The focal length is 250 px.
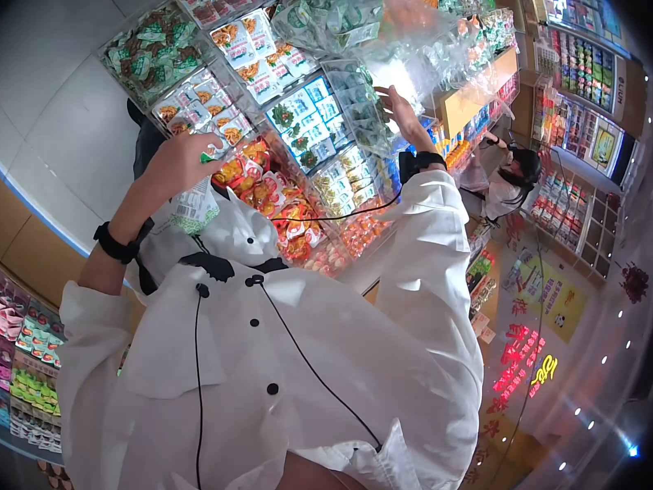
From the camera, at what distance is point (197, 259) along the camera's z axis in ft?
0.983

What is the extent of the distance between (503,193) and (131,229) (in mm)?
1745

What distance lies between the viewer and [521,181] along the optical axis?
1121 millimetres

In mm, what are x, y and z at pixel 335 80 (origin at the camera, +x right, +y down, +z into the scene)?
(31, -421, 543)

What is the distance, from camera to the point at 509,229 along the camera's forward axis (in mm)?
2452

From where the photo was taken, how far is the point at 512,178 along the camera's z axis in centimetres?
117.5

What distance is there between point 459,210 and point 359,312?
229mm

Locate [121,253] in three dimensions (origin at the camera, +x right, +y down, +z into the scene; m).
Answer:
(-0.252, 0.011, 0.233)

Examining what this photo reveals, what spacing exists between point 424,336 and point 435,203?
204mm

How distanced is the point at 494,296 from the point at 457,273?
280.4 centimetres

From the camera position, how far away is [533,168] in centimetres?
101.4

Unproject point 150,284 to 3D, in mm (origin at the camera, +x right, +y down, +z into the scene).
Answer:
(-266, 61, 309)

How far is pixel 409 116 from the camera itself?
0.443 meters

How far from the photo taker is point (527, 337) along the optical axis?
2912 millimetres

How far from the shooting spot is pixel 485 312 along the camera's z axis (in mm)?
2390

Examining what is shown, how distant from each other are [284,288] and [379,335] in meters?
0.152

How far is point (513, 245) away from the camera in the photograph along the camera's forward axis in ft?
7.922

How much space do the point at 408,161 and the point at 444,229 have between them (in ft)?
0.593
